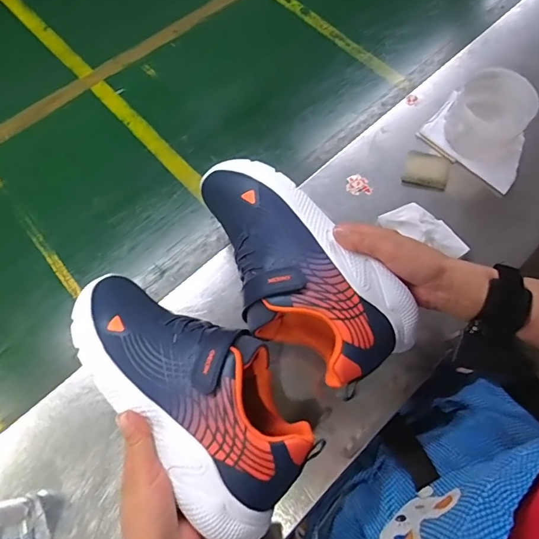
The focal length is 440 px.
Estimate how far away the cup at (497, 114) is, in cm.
59.8
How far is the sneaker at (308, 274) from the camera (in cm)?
43.4
